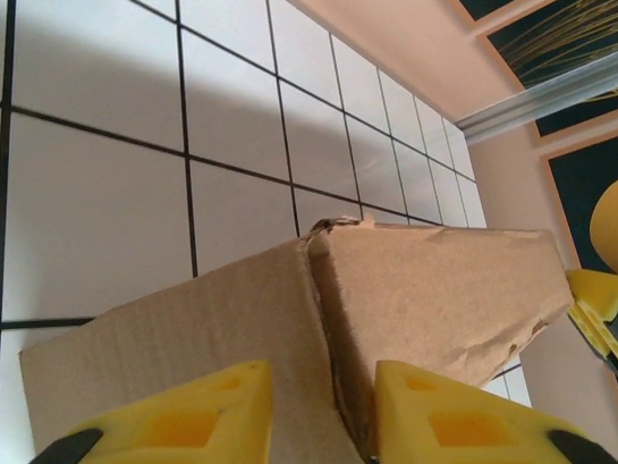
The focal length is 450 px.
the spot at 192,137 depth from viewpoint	11.4in
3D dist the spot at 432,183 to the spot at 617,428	18.4in
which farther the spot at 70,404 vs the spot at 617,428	the spot at 617,428
